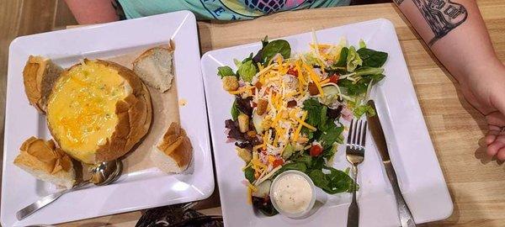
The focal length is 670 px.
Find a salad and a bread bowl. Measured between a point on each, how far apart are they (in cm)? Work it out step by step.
Salad: at (296, 110), depth ≈ 93.5 cm
Bread bowl: at (98, 111), depth ≈ 94.6 cm
Gap in the image plane ≈ 27.7 cm
Depth gap = 94.6 - 93.5 = 1.1 cm
Total distance = √(gap in the image plane² + depth gap²) = √(27.7² + 1.1²) = 27.7 cm
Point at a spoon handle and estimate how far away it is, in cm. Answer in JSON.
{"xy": [45, 202], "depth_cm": 91.5}
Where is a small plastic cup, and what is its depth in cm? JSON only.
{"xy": [310, 203], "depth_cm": 88.0}
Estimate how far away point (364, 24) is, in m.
0.971
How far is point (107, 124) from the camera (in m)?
0.937
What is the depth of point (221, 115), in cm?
95.0
